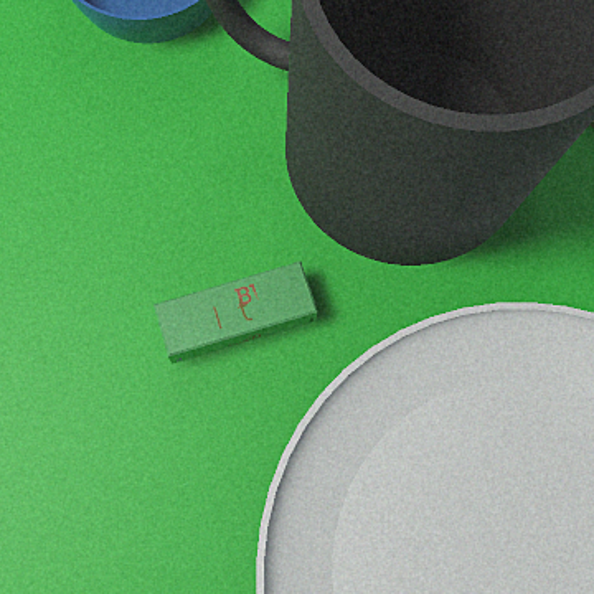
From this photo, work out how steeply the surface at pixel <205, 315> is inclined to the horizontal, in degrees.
0
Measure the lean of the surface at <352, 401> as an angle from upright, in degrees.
66
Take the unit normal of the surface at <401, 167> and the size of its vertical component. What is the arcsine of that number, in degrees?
0
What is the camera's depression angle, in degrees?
76
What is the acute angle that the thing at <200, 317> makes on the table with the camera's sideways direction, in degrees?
18
